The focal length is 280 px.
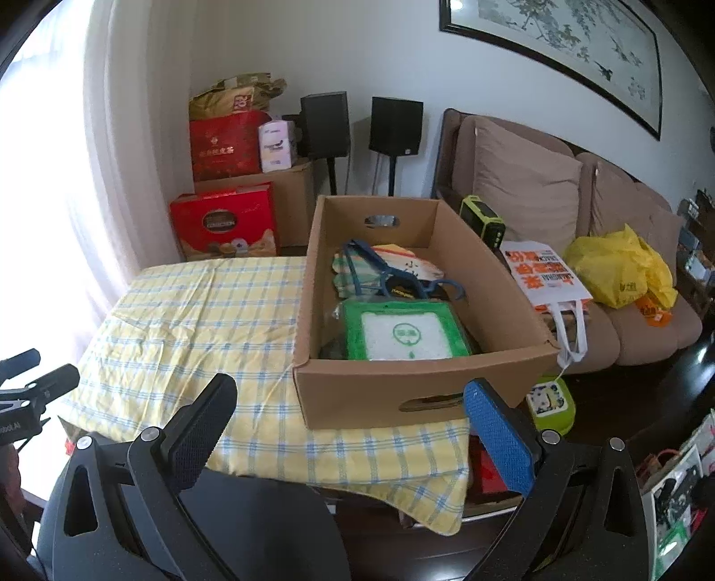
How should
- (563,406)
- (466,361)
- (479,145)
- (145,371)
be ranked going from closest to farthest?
(466,361) < (145,371) < (563,406) < (479,145)

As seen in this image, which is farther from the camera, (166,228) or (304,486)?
(166,228)

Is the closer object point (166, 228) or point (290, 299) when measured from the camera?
point (290, 299)

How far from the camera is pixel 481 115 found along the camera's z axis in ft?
2.923

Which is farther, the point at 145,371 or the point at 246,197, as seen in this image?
the point at 246,197

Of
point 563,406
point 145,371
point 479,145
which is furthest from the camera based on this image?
point 479,145

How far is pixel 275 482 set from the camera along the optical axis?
0.687 ft

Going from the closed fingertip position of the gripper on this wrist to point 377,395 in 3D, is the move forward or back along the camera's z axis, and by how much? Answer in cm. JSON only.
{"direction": "forward", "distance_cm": 8.1}

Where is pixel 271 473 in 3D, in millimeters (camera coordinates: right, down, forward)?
(-75, 167, 215)

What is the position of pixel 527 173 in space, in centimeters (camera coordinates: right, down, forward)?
(63.0, -44.0, 76.2)

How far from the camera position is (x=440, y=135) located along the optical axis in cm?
97.0

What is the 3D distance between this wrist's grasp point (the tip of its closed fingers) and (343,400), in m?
0.097

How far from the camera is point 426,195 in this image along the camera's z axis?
1.142 meters

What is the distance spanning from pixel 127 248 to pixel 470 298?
0.681m

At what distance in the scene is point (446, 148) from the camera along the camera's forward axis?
96.8 centimetres

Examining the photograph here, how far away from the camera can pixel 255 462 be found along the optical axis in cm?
22.2

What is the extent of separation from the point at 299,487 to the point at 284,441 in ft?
0.169

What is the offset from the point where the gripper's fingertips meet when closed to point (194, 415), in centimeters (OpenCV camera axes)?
(-5.1, 0.1, -5.7)

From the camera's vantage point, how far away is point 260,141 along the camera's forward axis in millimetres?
710

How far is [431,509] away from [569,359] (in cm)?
47.8

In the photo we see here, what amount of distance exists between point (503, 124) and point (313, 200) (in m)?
0.802

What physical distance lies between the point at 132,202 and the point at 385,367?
66.9cm

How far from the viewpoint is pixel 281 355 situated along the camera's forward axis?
1.101 ft

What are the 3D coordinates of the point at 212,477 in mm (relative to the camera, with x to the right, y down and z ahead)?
(-136, 177, 202)

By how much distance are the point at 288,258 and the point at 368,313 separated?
257 mm

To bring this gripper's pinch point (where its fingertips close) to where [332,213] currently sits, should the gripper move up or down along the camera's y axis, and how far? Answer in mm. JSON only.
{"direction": "up", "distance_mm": 192}

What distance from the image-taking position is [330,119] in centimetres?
73.0
